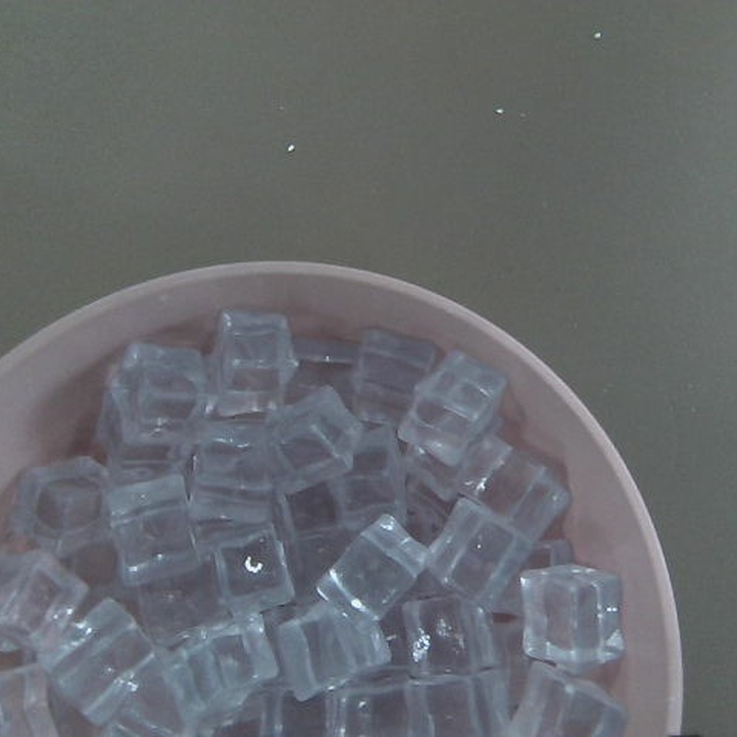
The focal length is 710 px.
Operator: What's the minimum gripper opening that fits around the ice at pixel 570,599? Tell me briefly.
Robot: 0.026 m
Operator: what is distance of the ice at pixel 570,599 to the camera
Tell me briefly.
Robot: About 0.197 m.
